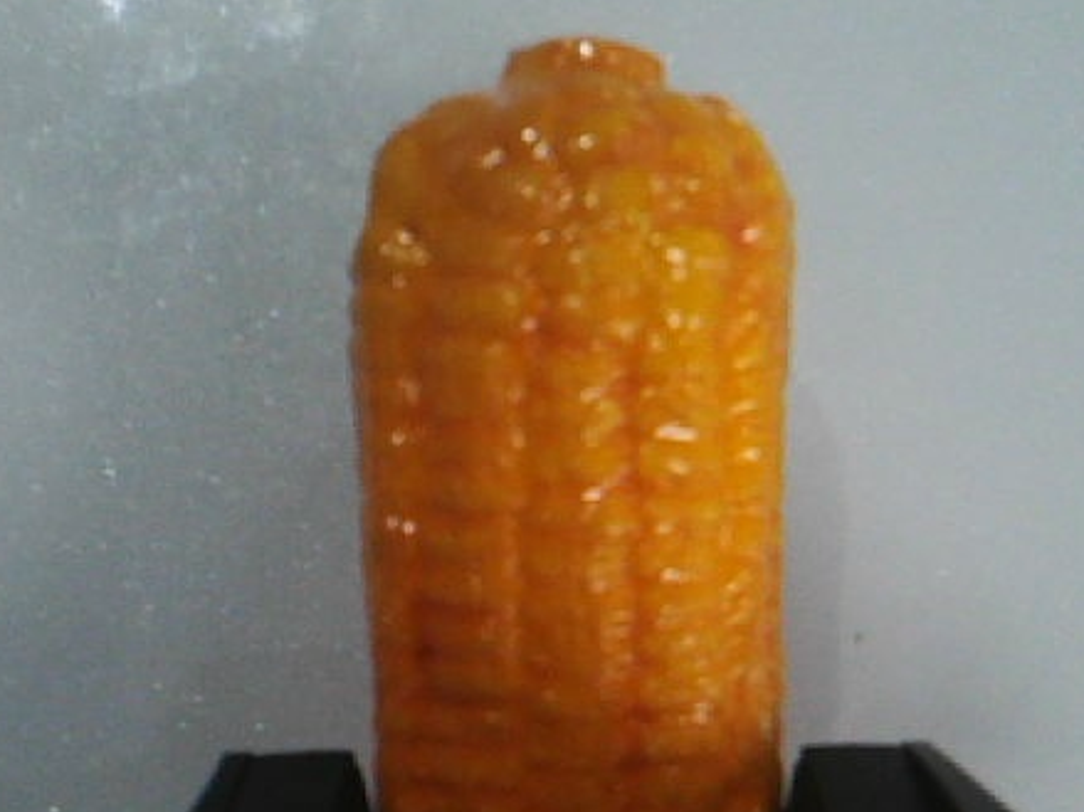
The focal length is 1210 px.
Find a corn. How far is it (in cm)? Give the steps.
Location: (574, 262)
Edge pixels: (369, 588), (779, 588)
Size in the image = 779 - 369 = 410 px
Physical size ~ 3.6 cm
Depth = focal length * physical size / size in the image = 1210 * 3.6 / 410 = 10.6 cm
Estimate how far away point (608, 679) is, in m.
0.10
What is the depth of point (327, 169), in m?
0.15
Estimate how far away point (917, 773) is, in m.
0.11
